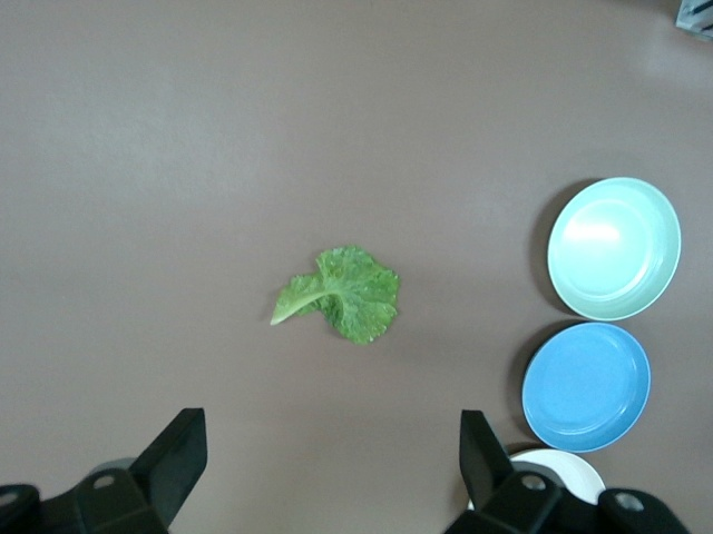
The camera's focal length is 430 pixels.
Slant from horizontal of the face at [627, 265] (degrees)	1
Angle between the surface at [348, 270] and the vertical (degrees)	77
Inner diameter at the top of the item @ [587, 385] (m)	0.184
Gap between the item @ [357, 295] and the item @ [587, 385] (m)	0.212
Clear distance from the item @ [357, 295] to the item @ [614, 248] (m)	0.211
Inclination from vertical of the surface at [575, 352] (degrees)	88
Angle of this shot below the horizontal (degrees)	80
